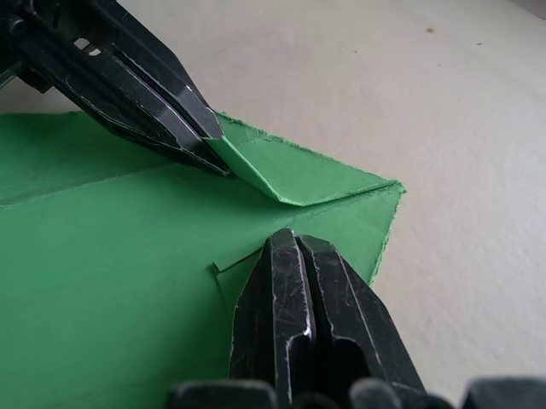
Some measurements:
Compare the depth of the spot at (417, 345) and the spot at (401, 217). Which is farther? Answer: the spot at (401, 217)
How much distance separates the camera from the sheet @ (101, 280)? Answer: 98 mm
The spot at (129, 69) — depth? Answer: 103 mm
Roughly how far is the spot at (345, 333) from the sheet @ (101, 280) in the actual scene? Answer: 75 mm
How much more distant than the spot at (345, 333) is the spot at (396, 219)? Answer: 51 mm
